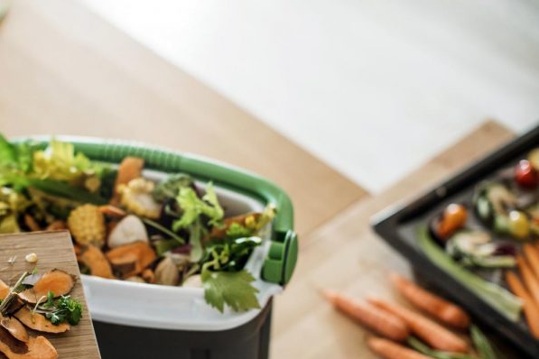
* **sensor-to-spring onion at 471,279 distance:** 1.45 m
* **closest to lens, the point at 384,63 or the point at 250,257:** The point at 250,257
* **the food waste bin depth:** 1.16 m
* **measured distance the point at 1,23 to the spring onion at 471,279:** 0.75 m
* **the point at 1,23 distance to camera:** 1.83 m
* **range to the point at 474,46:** 1.93 m
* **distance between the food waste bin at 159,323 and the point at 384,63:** 0.86 m
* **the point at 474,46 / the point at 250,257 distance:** 0.89 m
